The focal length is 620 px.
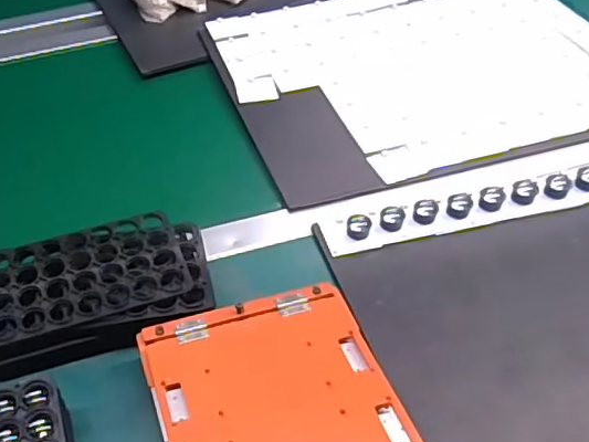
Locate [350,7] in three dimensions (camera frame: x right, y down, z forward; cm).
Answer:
(7.2, -29.3, 88.5)

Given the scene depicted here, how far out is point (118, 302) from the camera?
493 millimetres

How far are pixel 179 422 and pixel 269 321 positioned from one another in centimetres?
10.8

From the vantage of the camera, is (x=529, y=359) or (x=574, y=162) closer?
(x=529, y=359)

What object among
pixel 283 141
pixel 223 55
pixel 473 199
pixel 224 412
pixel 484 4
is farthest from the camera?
pixel 484 4

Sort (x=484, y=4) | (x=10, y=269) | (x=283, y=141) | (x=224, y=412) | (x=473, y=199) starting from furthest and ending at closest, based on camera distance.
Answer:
(x=484, y=4), (x=283, y=141), (x=473, y=199), (x=10, y=269), (x=224, y=412)

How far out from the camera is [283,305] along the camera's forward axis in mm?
498

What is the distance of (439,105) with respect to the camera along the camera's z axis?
74.5 cm

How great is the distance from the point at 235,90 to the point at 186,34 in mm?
146

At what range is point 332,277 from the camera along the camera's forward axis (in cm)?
57.3

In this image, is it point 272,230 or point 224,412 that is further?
point 272,230

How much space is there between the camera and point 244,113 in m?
0.738

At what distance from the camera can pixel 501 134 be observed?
2.311ft

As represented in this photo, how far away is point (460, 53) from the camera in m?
0.826

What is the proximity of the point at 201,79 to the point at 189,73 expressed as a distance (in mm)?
20

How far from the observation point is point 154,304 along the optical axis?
1.628 ft

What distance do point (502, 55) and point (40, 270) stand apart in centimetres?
61.9

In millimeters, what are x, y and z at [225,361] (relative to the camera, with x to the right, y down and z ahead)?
(-52, 106, 461)

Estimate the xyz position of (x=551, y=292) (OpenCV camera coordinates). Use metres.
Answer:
(0.217, 0.062, 0.581)

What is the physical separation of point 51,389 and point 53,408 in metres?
0.015

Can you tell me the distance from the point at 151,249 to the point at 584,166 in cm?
43.4

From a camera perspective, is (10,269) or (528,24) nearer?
(10,269)

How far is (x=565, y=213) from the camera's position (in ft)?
2.095
